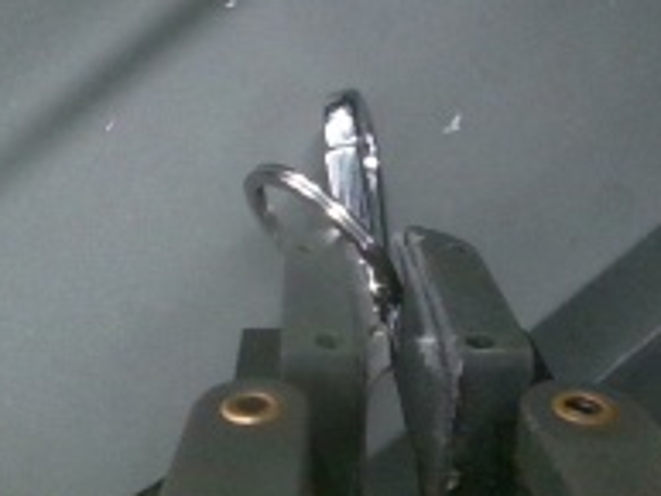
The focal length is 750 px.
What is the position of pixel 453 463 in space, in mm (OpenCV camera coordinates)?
(13, 24, 82)

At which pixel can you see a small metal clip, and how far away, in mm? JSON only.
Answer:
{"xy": [354, 169], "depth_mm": 134}

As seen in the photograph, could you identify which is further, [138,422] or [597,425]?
[138,422]

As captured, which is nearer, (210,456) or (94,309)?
(210,456)

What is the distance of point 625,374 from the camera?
0.14 meters

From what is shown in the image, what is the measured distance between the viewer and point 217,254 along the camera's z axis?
0.456 ft

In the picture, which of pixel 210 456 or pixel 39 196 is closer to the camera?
pixel 210 456

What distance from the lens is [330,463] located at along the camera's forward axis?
0.08 m

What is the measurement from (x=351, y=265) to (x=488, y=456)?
0.03m

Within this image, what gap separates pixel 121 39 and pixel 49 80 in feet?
0.05

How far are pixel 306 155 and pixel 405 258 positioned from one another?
0.04 meters

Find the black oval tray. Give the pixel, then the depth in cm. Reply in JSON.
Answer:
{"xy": [5, 90], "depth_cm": 13.6}

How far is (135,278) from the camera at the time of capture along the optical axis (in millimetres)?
138

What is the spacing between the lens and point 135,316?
0.14m

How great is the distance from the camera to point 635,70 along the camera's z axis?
0.15m

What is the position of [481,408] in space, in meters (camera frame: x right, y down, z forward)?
(0.016, 0.017, 0.080)

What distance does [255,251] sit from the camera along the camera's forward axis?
140 mm

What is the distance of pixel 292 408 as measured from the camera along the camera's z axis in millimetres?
72

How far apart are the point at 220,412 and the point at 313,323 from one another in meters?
0.02
